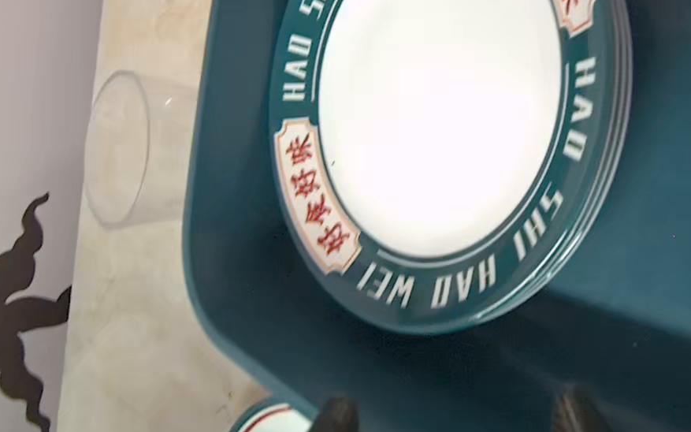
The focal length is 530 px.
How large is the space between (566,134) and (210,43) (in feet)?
0.628

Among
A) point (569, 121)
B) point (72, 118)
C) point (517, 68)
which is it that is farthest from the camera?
point (72, 118)

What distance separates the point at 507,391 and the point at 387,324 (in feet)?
0.184

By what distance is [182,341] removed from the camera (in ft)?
1.512

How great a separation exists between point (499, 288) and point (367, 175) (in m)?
0.093

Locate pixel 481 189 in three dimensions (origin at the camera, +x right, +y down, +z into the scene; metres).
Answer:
(0.056, -0.011, 0.214)

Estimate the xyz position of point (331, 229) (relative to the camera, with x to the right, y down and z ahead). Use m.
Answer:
(-0.005, 0.004, 0.276)

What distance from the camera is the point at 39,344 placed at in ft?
2.275

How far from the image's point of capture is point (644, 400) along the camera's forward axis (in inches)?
7.63

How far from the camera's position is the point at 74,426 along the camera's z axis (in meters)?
0.612

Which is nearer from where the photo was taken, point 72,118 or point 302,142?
point 302,142

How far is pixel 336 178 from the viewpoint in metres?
0.282

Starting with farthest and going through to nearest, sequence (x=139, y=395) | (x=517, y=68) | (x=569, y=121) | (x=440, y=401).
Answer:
(x=139, y=395) > (x=440, y=401) > (x=517, y=68) > (x=569, y=121)

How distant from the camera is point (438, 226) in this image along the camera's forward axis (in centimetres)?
23.1

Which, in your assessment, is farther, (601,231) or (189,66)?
(189,66)

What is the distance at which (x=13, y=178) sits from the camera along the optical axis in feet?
2.103

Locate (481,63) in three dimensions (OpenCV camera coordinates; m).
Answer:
(0.057, -0.060, 0.211)

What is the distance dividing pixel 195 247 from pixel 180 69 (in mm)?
217

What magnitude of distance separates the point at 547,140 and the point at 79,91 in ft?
1.986

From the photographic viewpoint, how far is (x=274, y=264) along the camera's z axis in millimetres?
317

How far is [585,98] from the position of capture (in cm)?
16.9

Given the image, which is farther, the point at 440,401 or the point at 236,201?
the point at 236,201

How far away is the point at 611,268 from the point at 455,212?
6.7 centimetres
